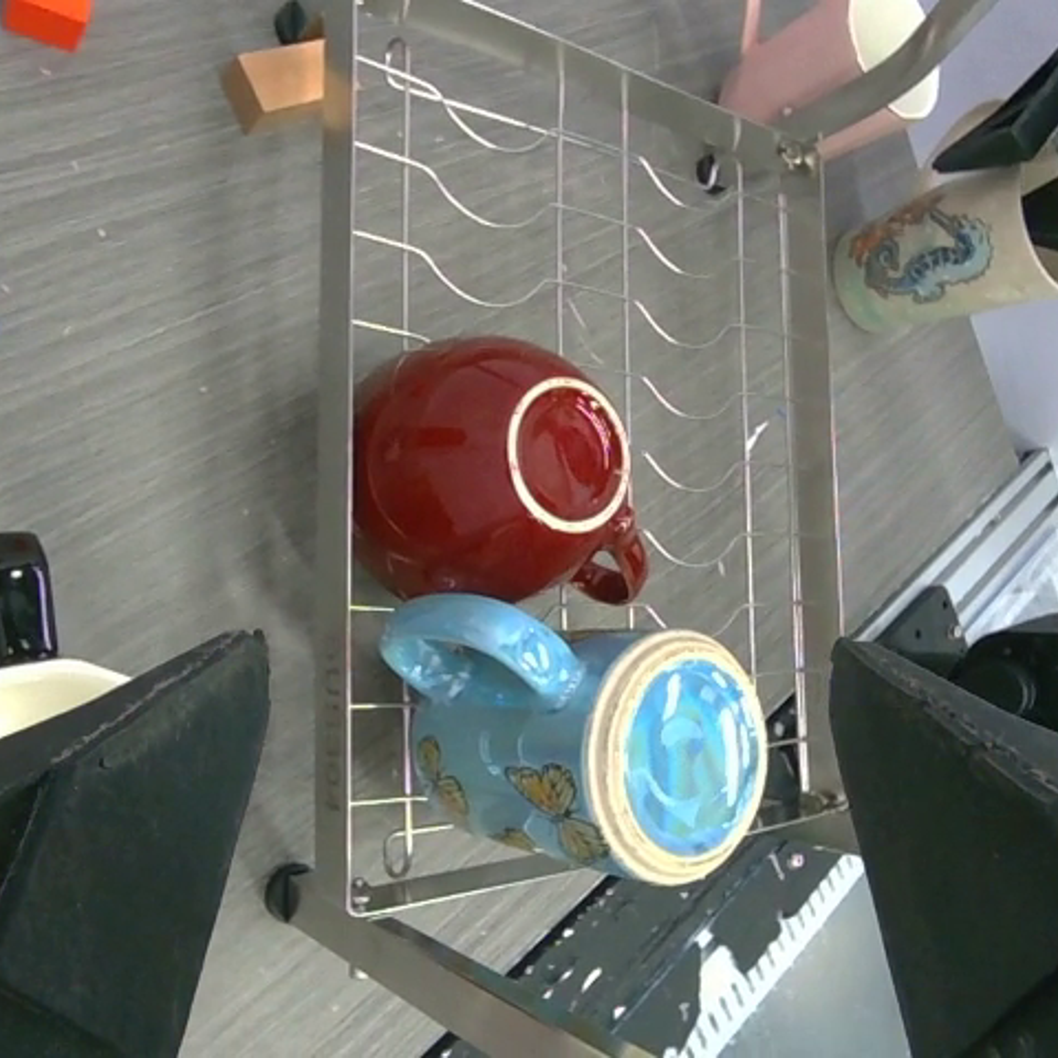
> An arrow in the image starts at the wooden block at (272, 78) and ends at the cup. Ignoring vertical movement, which way does it point, right or left?
A. left
B. right
B
> Of the two ends of the x-interval covering the wooden block at (272, 78) and the cup, which, left or right, is set by the cup?
A. right
B. left
A
> Sorting by position in the frame with the lowest in the image listed first, which of the handle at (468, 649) or the red mug comes first?
A. the handle
B. the red mug
A
